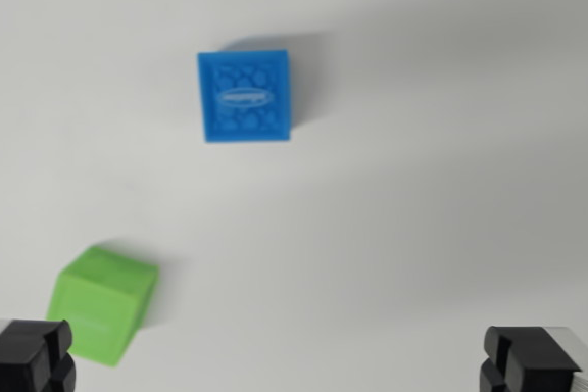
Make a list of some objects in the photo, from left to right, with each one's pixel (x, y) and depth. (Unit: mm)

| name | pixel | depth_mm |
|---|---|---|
| green block | [103, 295] | 346 |
| blue square block | [245, 95] | 315 |

